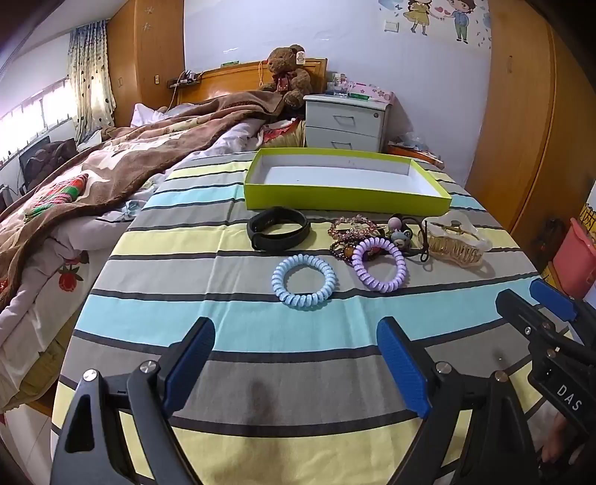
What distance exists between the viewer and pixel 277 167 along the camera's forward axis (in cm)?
36.7

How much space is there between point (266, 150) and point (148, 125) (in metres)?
1.32

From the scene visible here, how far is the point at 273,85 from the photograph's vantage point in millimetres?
1055

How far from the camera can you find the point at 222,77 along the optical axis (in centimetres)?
135.9

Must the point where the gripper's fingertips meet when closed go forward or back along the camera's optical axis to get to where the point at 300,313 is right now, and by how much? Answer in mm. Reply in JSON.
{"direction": "forward", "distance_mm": 39}

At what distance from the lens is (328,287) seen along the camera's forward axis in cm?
18.0

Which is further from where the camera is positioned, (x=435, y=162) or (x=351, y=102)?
(x=435, y=162)

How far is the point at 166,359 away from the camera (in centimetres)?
7.3

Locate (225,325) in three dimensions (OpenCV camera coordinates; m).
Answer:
(-0.051, 0.051, 0.159)

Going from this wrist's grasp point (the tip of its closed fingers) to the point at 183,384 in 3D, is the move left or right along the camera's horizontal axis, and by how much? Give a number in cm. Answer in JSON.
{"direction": "left", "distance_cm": 4.2}

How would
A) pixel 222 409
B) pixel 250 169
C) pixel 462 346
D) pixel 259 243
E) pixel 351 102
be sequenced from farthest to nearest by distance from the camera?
pixel 351 102 > pixel 250 169 > pixel 259 243 > pixel 462 346 > pixel 222 409

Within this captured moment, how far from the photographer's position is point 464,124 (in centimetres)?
95.3

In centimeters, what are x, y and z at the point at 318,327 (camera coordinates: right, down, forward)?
(1.7, 5.1, 16.0)

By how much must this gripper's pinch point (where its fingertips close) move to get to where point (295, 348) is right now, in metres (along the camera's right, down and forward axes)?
(0.001, 0.028, 0.017)

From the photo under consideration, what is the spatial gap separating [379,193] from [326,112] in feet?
3.02

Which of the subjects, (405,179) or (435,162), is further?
(435,162)

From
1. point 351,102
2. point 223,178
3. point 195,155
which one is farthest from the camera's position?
point 351,102

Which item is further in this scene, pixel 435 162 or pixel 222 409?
pixel 435 162

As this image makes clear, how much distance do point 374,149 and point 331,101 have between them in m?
0.31

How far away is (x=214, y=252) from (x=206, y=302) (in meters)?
0.06

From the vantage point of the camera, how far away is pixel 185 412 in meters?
0.11

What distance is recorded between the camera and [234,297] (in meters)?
0.18

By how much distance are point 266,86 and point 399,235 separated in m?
1.31

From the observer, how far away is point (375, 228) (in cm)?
22.8

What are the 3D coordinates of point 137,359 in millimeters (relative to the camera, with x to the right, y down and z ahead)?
(-118, 77, 129)

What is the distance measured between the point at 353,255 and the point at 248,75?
5.842 ft

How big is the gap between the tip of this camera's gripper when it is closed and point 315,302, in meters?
0.04
